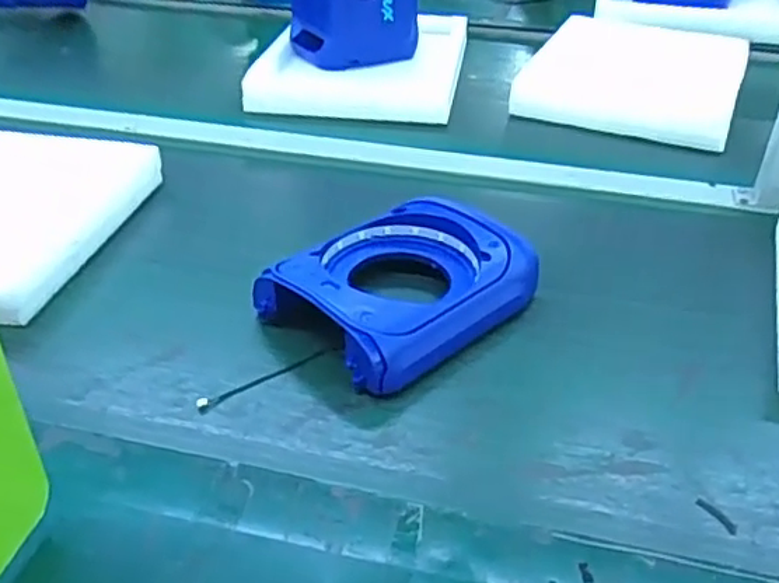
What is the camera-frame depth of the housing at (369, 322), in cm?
71.5
